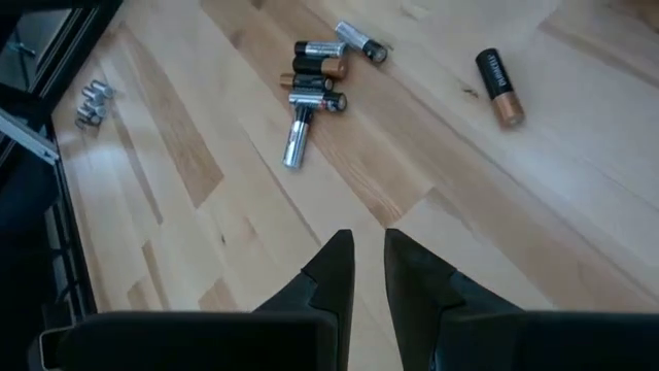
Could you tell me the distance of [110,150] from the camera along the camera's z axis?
43.7 cm

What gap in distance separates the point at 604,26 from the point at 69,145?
25.41 inches

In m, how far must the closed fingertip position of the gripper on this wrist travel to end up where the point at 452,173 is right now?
0.12

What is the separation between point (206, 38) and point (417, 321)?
401 mm

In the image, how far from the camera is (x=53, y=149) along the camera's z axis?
50.8 cm

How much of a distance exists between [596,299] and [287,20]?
316 millimetres

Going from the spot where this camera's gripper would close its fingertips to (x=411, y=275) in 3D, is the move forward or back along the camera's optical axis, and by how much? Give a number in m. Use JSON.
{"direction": "back", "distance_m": 0.035}

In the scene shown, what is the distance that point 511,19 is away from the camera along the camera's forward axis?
0.21 meters

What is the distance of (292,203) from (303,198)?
0.01 metres

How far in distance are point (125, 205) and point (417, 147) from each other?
35.1 cm

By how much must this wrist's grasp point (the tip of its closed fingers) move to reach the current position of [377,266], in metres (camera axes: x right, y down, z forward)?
(0.018, 0.033, 0.113)

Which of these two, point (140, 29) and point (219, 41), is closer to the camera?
point (219, 41)

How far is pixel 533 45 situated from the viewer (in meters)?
0.20

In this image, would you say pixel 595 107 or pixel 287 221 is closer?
pixel 595 107

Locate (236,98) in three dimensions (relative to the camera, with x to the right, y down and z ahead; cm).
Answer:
(-9.7, -9.0, 32.9)

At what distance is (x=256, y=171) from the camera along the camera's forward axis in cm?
29.5

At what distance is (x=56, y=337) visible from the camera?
1.073ft

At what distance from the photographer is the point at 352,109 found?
0.26m

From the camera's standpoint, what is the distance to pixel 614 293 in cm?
16.0

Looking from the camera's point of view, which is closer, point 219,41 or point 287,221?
point 287,221

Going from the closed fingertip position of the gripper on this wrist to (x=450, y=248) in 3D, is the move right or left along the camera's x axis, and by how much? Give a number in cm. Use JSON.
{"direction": "right", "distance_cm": 6.0}

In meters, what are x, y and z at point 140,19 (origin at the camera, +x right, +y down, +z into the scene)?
(-0.278, -0.244, 0.472)

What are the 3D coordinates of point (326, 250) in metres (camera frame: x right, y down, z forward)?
(-0.002, 0.016, 0.087)

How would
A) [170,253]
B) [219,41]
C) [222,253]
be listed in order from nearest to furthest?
1. [222,253]
2. [170,253]
3. [219,41]

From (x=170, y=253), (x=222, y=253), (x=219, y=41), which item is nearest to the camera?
(x=222, y=253)

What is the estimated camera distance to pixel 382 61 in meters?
0.25

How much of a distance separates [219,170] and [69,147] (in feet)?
1.15
